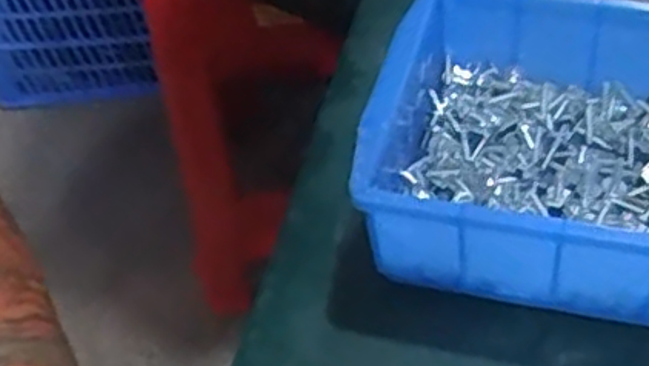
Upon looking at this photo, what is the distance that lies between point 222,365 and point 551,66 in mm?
886

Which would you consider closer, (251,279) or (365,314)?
(365,314)

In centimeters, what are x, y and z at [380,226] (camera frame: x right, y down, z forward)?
(2.1, 1.6, 34.4)

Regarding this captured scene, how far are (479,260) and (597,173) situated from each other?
8.3 centimetres

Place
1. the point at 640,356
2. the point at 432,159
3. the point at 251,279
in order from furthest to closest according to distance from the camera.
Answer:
the point at 251,279 → the point at 432,159 → the point at 640,356

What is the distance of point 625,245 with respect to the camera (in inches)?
12.05

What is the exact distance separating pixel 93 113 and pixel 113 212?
0.132 metres

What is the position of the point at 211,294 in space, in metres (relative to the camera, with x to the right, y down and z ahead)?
(-0.143, 0.142, 1.201)

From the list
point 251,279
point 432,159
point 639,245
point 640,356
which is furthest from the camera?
point 251,279

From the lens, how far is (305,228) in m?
0.400

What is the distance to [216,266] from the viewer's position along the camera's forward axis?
1.182 meters

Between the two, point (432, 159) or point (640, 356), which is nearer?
point (640, 356)

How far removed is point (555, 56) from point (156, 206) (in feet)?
2.846

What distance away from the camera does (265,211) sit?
1.105 m

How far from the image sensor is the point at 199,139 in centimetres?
110.9

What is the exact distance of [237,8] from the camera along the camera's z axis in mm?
938

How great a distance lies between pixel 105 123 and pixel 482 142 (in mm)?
877

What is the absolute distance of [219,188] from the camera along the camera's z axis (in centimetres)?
112.5

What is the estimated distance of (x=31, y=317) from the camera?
358 mm

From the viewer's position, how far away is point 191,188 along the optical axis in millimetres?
1160

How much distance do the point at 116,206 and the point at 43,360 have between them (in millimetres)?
902

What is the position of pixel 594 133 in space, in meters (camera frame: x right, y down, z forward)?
(0.121, -0.022, 0.401)

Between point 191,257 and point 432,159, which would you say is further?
point 191,257
